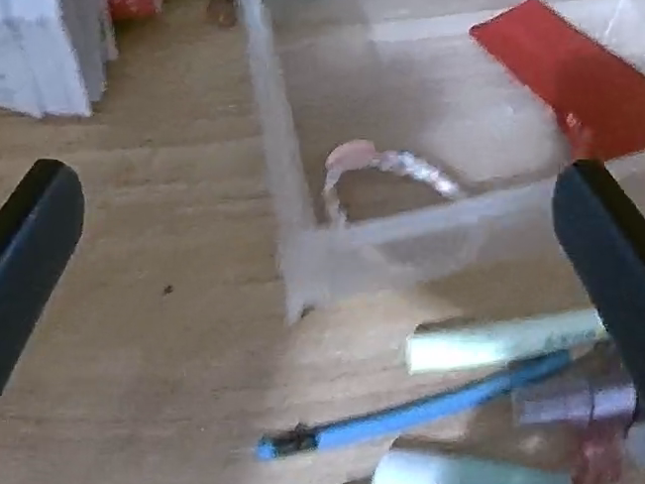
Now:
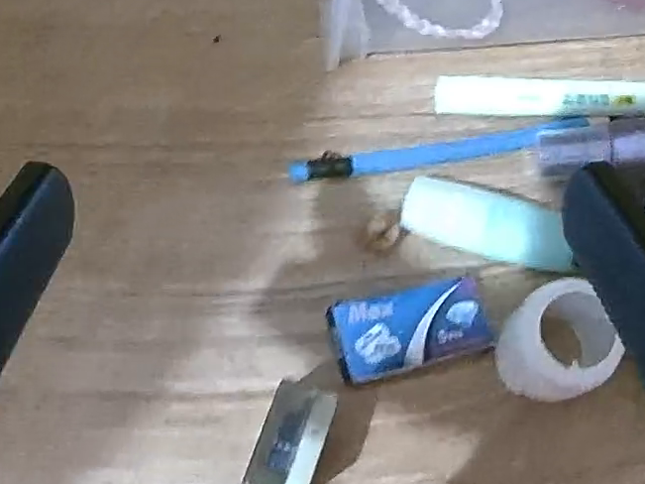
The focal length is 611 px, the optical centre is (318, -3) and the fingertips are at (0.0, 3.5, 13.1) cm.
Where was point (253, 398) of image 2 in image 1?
out of view
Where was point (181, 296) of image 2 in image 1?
out of view
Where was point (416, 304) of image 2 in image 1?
out of view
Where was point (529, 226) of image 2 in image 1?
out of view
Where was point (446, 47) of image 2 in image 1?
[418, 281]
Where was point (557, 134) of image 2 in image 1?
[535, 388]
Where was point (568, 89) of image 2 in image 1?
[550, 329]
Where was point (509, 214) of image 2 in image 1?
out of view
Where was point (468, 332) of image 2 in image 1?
out of view
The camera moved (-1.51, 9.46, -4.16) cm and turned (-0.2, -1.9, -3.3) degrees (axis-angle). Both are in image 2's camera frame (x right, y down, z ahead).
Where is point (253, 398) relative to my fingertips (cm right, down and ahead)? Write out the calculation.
In image 1: out of view, so can't triangulate
Estimated depth ≈ 15.5 cm
Right of the camera ≈ -2.0 cm
Down from the camera ≈ 12.1 cm
Offset = (right, down, depth) − fingertips = (-2.0, 12.1, 15.5) − (0.0, 3.5, 13.1) = (-2.0, 8.6, 2.4) cm
Between the fingers? no
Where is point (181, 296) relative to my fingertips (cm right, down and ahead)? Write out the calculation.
In image 1: out of view, so can't triangulate
Estimated depth ≈ 17.9 cm
Right of the camera ≈ -4.5 cm
Down from the camera ≈ 9.7 cm
Offset = (right, down, depth) − fingertips = (-4.5, 9.7, 17.9) − (0.0, 3.5, 13.1) = (-4.5, 6.2, 4.8) cm
Between the fingers? no
